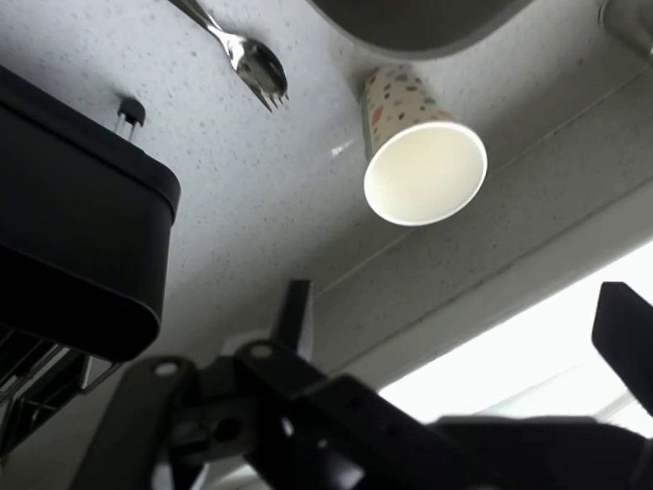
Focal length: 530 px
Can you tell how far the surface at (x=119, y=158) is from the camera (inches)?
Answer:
roughly 14.1 in
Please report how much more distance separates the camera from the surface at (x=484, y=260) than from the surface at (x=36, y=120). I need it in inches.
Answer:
roughly 5.9 in
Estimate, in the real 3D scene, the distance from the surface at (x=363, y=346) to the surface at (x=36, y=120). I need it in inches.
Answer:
roughly 13.6 in
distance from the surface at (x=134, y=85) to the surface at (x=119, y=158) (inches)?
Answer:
roughly 3.3 in
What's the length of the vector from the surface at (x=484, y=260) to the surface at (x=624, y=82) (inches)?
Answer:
roughly 7.8 in
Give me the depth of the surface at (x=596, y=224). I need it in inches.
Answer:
roughly 16.1 in
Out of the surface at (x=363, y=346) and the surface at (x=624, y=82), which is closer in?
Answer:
the surface at (x=624, y=82)
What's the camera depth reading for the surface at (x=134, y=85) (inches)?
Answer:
roughly 16.3 in
